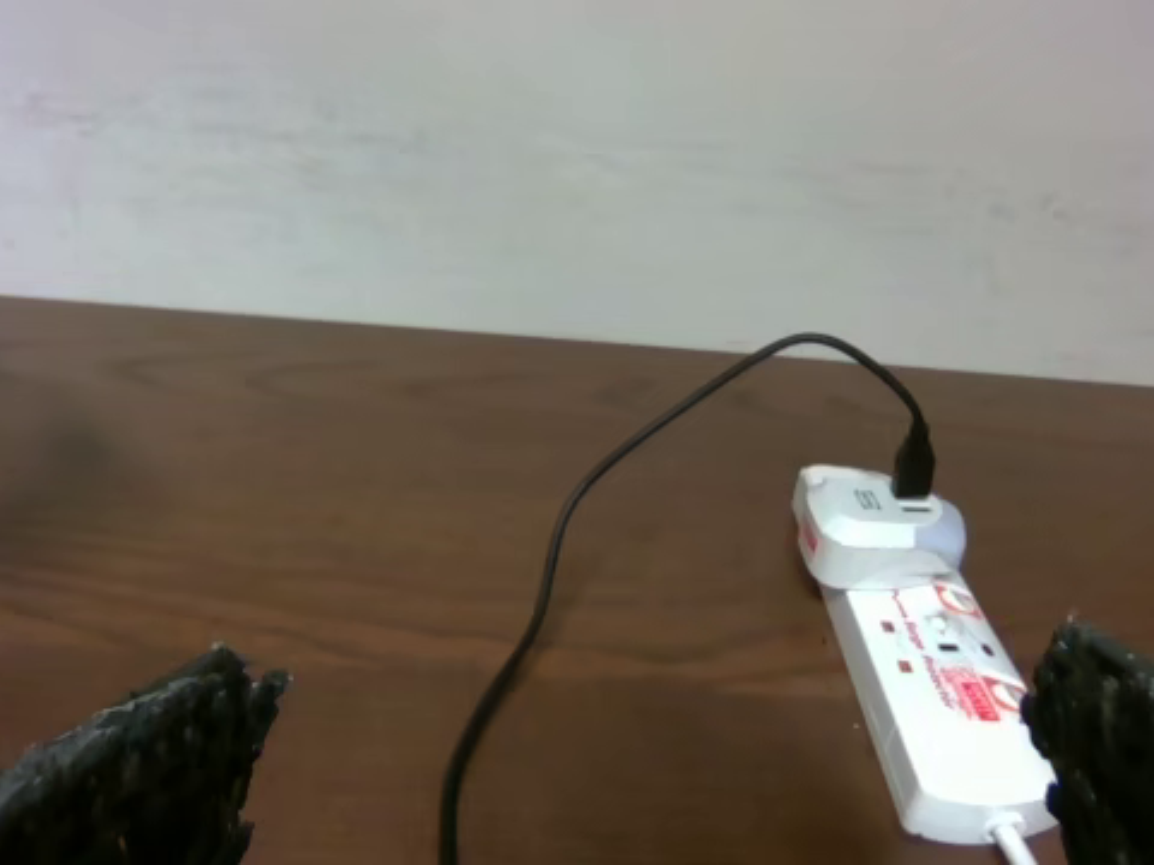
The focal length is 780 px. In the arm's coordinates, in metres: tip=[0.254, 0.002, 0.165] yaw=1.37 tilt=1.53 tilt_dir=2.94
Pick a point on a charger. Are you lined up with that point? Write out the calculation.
Charger: at (556, 549)
Spot straight below the gripper: below the picture
Error right in the picture ≈ -0.022 m
Error up in the picture ≈ 0.244 m
Picture right, in the arm's axes = (cos(yaw), sin(yaw)) = (cos(1.37), sin(1.37)) = (0.199, 0.980)
Picture up, in the arm's axes = (-sin(yaw), cos(yaw)) = (-0.980, 0.199)
Move = error right × picture right + error up × picture up = -0.022 × (0.199, 0.980) + 0.244 × (-0.980, 0.199) = (-0.243, 0.027) m
Target = tip + move = (0.254, 0.002) + (-0.243, 0.027) = (0.011, 0.029) m
Distance to move = √((-0.243)² + 0.027²) = 0.244 m
Lined up (within 0.02 m)? 0.244 ≥ 0.02, so no
